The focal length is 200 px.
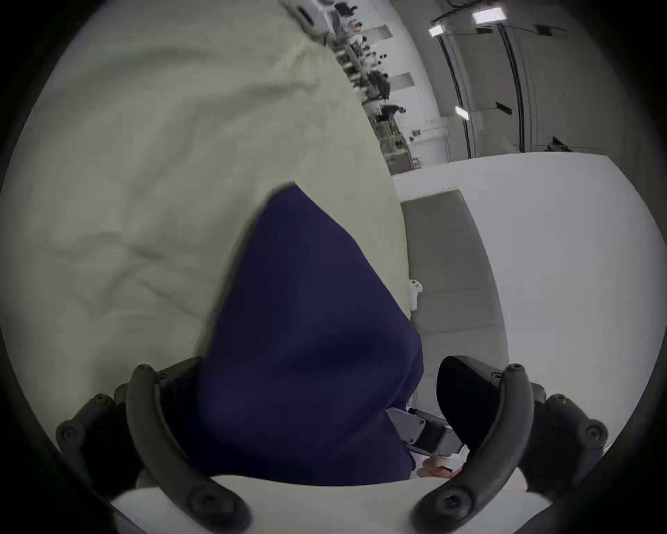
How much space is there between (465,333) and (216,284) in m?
0.771

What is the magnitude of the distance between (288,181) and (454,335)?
28.66 inches

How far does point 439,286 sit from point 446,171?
1031 millimetres

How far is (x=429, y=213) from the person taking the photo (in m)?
0.949

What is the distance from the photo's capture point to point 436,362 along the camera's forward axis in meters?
0.584

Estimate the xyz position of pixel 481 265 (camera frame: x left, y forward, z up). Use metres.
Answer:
(-0.631, 0.696, 0.010)

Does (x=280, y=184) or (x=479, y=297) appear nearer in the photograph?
(x=280, y=184)

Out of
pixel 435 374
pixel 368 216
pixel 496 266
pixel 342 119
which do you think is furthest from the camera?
pixel 496 266

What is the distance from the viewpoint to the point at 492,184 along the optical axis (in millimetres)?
985

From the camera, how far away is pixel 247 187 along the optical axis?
11.6cm

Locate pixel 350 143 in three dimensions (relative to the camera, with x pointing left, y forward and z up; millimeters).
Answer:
(-31, 319, 230)

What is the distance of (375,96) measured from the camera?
6.703 ft

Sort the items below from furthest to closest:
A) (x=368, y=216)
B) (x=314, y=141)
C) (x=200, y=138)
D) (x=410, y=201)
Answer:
(x=410, y=201) → (x=368, y=216) → (x=314, y=141) → (x=200, y=138)

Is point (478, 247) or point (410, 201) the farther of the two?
point (410, 201)

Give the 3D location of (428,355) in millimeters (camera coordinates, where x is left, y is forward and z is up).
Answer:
(-337, 608, -311)

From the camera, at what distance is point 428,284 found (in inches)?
29.52

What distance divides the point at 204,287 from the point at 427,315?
2.466 feet

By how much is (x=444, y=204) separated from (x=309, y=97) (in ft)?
3.269

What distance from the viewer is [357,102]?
16.41 inches

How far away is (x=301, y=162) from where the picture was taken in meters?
0.174

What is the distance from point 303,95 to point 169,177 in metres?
0.201

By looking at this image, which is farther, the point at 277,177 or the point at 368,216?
the point at 368,216

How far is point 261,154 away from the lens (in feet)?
0.412
